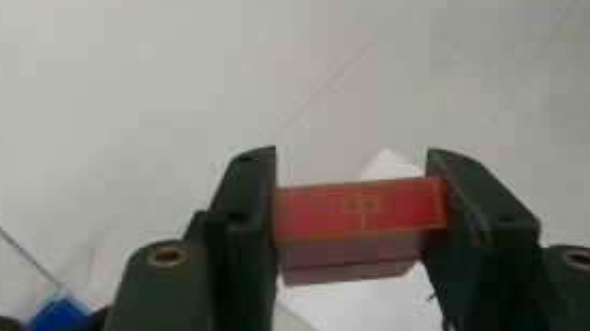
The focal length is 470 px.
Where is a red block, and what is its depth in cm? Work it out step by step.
Location: (358, 229)
Endpoints: (274, 238), (444, 223)
Size in the image = sqrt((444 - 274)^2 + (238 - 223)^2) = 171 px
Real size ≈ 2.9 cm
Depth = focal length * real size / size in the image = 470 * 2.9 / 171 = 8.0 cm
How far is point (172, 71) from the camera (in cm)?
26.4
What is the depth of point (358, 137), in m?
0.254
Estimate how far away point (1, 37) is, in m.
0.263
